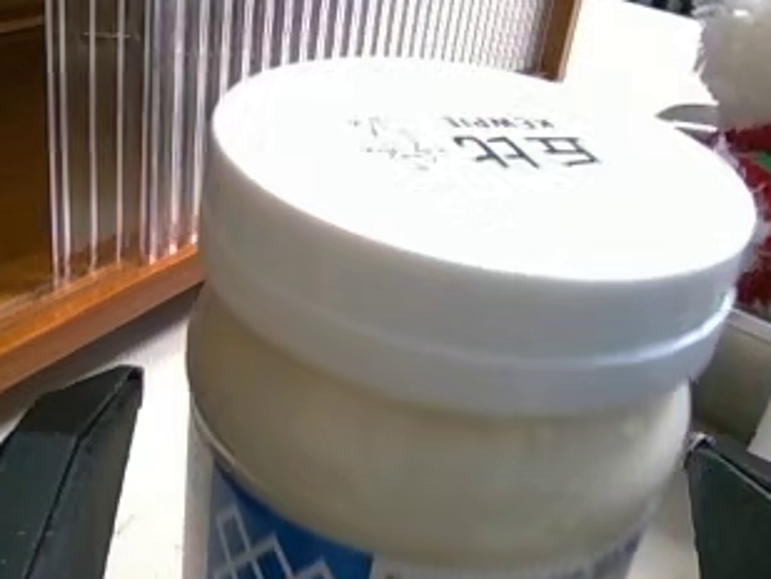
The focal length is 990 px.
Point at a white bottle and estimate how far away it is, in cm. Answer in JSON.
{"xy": [467, 295], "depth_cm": 8.5}
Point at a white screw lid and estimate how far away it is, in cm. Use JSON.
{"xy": [457, 238], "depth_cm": 8.7}
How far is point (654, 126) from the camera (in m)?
0.119
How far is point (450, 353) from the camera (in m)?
0.088
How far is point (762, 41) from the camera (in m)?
0.224
